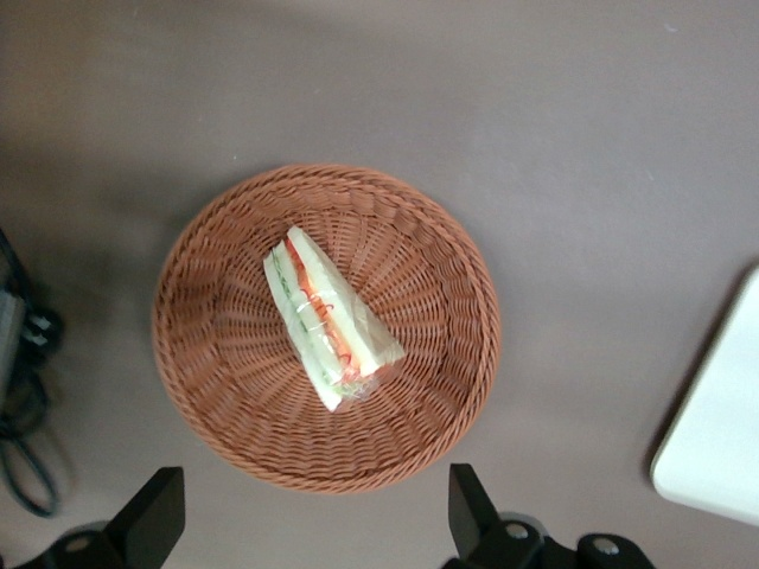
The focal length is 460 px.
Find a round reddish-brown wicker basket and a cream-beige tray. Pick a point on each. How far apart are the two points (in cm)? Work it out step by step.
Round reddish-brown wicker basket: at (439, 298), depth ≈ 42.4 cm
Cream-beige tray: at (724, 440), depth ≈ 47.1 cm
Offset across the image ≈ 33.4 cm
Depth offset = 47.1 − 42.4 = 4.7 cm
Total distance = √(offset across the image² + depth offset²) = √(33.4² + 4.7²) = 33.7 cm
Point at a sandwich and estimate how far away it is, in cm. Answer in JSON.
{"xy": [326, 318], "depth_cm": 33.6}
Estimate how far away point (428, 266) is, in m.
0.418
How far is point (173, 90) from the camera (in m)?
0.393
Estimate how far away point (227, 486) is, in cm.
48.2
